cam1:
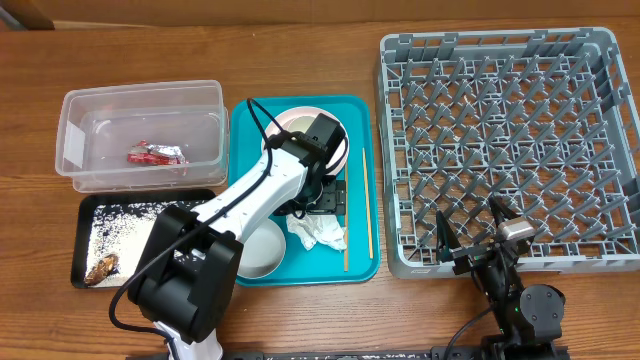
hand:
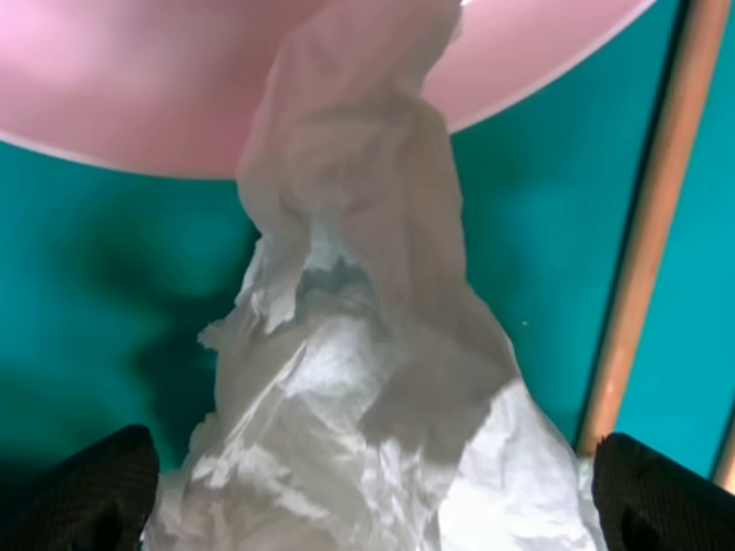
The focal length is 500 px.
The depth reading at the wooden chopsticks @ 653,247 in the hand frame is 112 mm.
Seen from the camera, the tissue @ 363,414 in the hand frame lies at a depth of 91 mm.
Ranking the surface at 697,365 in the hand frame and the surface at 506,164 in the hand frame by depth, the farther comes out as the surface at 697,365 in the hand frame.
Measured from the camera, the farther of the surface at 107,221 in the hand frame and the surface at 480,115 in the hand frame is the surface at 107,221 in the hand frame.
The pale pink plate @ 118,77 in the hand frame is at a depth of 86 mm.
